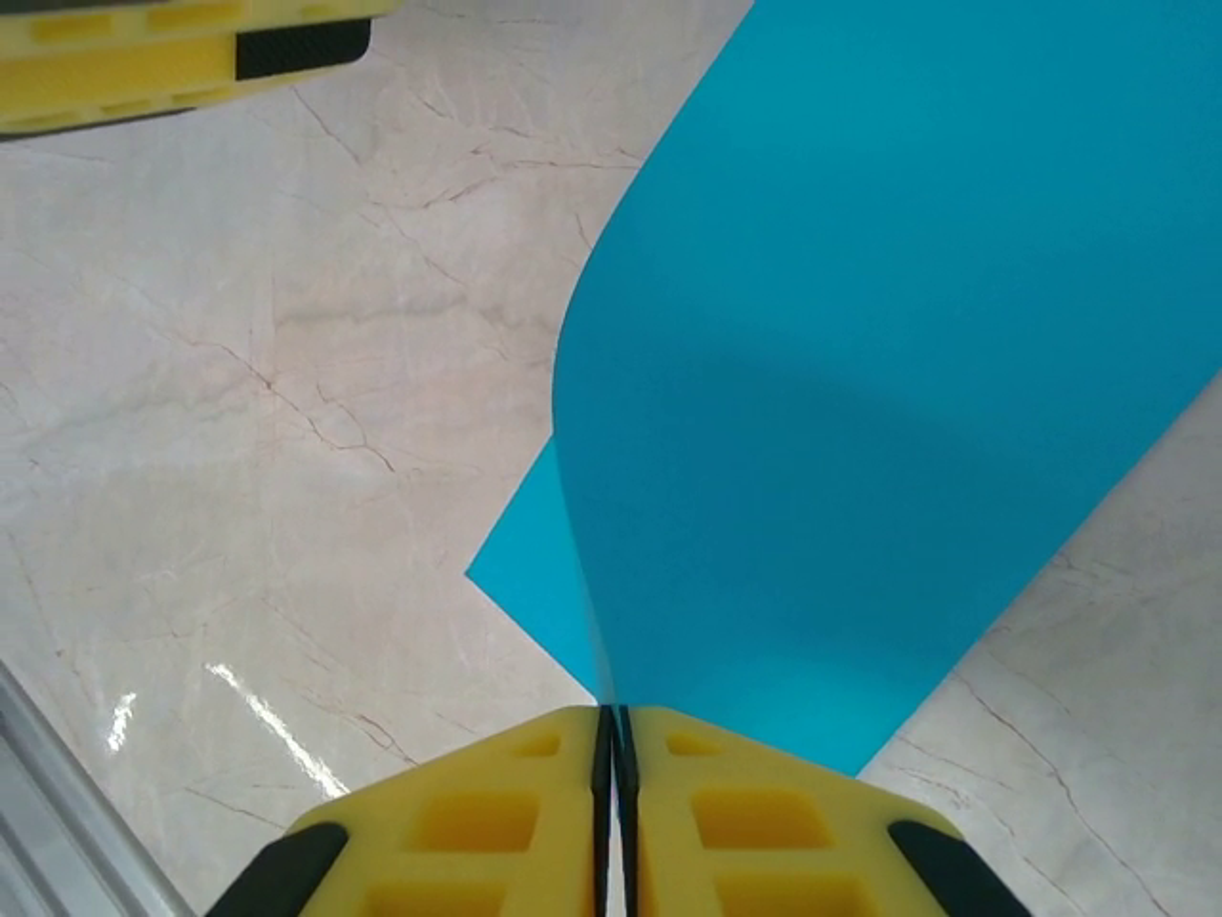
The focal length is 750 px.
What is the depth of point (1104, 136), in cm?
12.8
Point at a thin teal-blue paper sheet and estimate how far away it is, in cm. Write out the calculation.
Position in the image: (898, 300)
Edge pixels: (645, 167), (1110, 488)
Size in pixels = √((1110 - 645)² + (488 - 167)²) = 565 px
Actual size ≈ 11.0 cm
Distance from the camera = focal length · actual size / size in pixels = 750 · 11.0 / 565 = 14.6 cm
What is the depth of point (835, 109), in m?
0.15
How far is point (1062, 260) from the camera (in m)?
0.13
